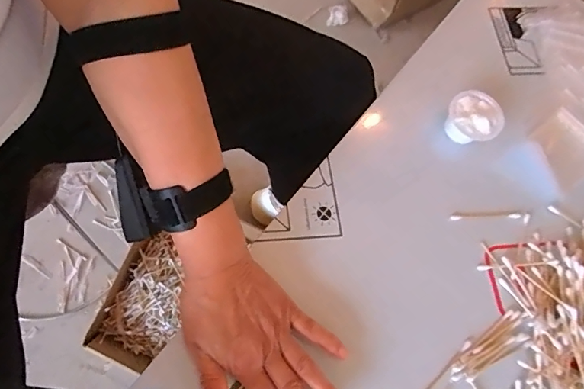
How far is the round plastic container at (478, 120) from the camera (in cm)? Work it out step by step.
Opposite edges: (445, 121), (505, 121)
Physical span ~ 6.1 cm
Apparent span = 505 - 445 = 60 px
Focal length ~ 430 px
Depth = focal length * physical span / apparent span = 430 * 6.1 / 60 = 43.7 cm
